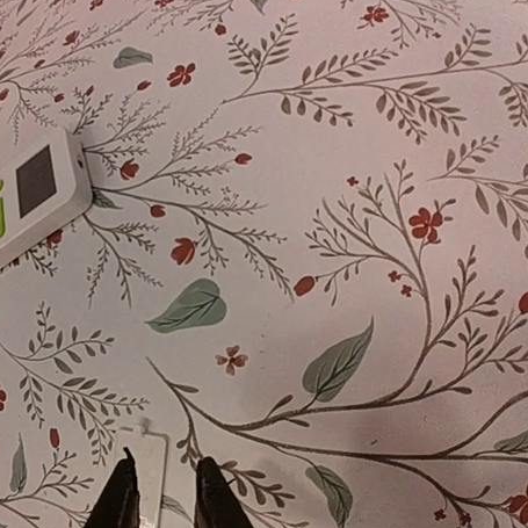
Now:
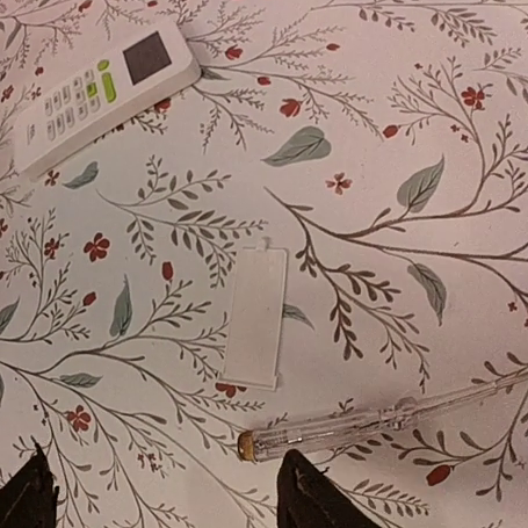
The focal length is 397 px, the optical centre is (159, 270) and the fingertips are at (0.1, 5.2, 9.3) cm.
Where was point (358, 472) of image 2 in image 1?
out of view
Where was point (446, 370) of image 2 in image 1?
out of view
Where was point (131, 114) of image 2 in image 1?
[25, 248]
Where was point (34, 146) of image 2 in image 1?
out of view
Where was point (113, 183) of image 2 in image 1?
[8, 329]
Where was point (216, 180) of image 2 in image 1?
[99, 343]
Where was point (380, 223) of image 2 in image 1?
[277, 414]
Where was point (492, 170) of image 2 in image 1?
[440, 335]
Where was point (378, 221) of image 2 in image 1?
[275, 411]
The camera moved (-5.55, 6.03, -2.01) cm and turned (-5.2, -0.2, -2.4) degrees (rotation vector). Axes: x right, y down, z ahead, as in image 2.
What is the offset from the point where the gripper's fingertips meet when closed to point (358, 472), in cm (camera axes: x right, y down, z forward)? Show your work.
Same point in image 1: out of view, so can't triangulate
Depth ≈ 13.4 cm
Right of the camera ≈ 8.2 cm
Down from the camera ≈ 8.3 cm
From the fingertips = (right, down, depth) − fingertips = (8.2, 8.3, 13.4) − (0.1, 5.2, 9.3) = (8.1, 3.1, 4.1) cm
Would the fingertips close on that exact spot? no
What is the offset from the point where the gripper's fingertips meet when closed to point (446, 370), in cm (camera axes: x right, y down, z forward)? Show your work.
Same point in image 1: out of view, so can't triangulate
Depth ≈ 12.6 cm
Right of the camera ≈ 11.4 cm
Down from the camera ≈ 4.0 cm
From the fingertips = (right, down, depth) − fingertips = (11.4, 4.0, 12.6) − (0.1, 5.2, 9.3) = (11.3, -1.2, 3.3) cm
Would the fingertips close on that exact spot? no
